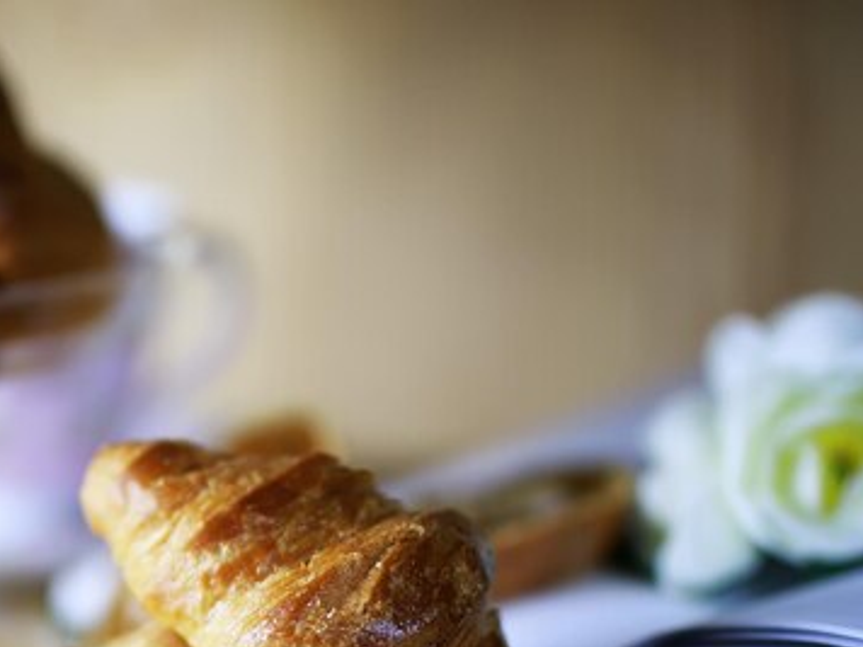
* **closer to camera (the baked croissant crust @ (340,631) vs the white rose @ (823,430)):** the baked croissant crust
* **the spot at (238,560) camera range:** 0.44 m
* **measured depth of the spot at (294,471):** 0.45 m
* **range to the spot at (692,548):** 0.54 m
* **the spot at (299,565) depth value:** 0.44 m
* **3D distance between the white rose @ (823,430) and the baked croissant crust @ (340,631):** 0.16 m
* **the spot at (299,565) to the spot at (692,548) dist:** 0.13 m
